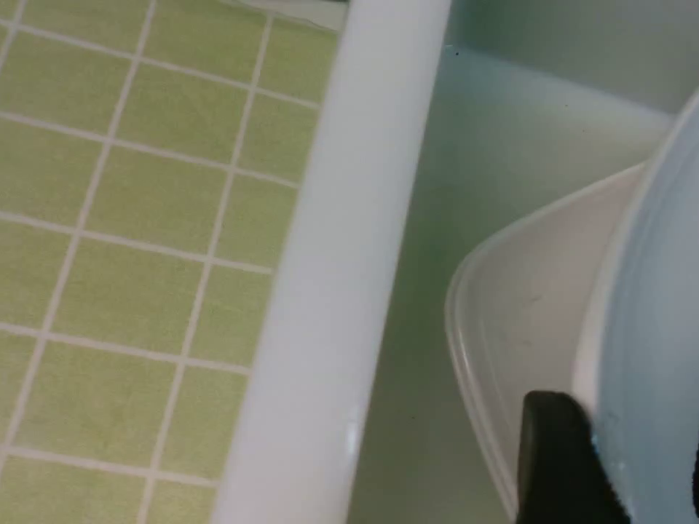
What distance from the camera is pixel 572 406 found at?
105mm

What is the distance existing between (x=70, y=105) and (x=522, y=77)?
192mm

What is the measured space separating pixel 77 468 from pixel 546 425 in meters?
0.18

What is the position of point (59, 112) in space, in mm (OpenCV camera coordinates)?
(-112, -58, 267)

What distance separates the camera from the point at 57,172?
10.18 inches

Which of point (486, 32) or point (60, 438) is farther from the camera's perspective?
point (486, 32)

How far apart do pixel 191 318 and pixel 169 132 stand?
0.08 m

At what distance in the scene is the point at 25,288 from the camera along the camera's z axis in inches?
9.56

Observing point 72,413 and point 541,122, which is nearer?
point 72,413

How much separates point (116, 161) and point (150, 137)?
0.02 metres

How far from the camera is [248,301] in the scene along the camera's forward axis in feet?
0.83

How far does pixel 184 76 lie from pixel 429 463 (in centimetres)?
18.3

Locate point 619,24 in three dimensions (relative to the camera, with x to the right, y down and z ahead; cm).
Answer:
(11.1, -9.8, 26.6)

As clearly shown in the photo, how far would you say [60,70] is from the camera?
27.3 centimetres

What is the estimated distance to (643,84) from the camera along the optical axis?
289 millimetres

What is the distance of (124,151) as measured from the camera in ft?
0.87

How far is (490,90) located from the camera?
0.29 metres

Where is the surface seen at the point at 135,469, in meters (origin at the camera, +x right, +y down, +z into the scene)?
(-0.072, 0.070, 0.228)

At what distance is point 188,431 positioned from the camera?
234mm

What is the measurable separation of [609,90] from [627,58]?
0.77 inches
